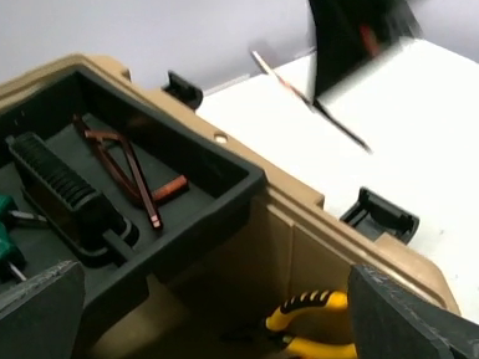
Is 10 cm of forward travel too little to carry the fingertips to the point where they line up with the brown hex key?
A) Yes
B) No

A)

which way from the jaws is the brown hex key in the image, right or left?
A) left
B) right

A)

